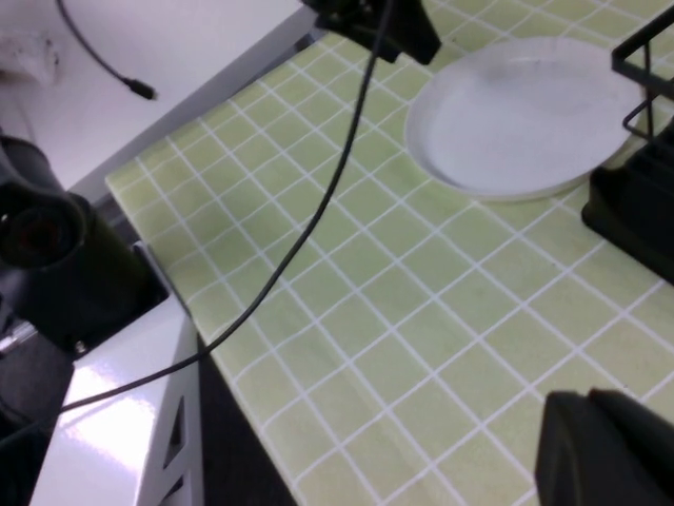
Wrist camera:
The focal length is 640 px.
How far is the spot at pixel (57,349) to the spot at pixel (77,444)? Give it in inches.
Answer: ~2.9 inches
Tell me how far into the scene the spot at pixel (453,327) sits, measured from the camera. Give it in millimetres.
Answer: ~433 millimetres
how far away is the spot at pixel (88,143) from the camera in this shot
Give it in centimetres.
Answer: ~71.9 centimetres
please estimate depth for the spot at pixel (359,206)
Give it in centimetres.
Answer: ~52.7 centimetres
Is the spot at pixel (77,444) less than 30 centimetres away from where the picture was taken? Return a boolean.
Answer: false
